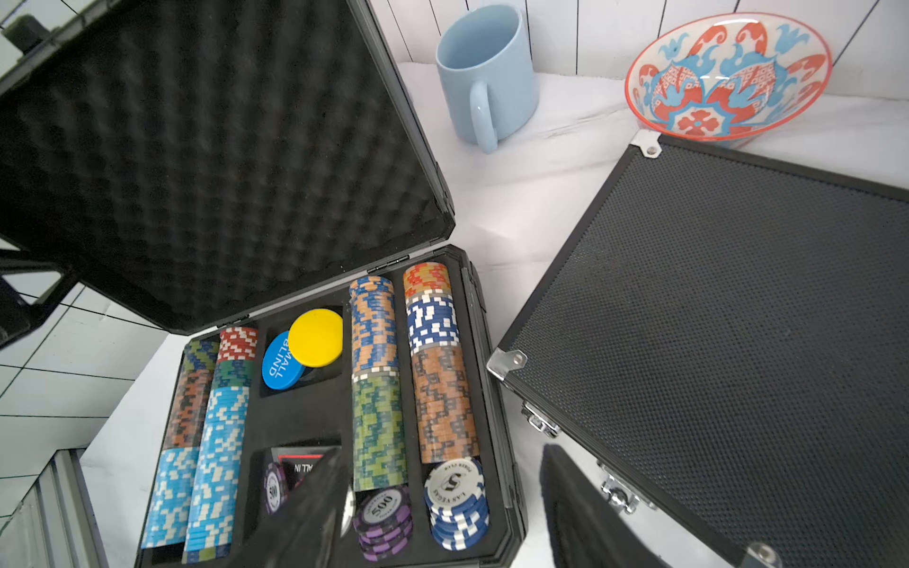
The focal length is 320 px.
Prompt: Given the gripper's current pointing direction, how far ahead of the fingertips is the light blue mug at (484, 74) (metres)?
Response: 0.292 m

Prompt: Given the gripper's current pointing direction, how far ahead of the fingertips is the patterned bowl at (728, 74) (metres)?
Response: 0.252 m

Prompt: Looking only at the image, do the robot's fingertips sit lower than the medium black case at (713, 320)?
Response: yes

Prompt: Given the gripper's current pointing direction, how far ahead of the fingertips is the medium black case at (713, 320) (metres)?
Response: 0.095 m

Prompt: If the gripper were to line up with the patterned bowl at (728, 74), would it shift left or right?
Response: right

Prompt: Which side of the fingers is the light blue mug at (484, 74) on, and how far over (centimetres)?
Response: 3.5 cm to the right

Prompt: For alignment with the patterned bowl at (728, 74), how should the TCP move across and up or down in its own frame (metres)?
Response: 0.236 m to the right, 0.115 m up

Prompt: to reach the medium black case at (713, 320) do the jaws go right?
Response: yes

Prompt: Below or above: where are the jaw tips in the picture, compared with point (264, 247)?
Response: below

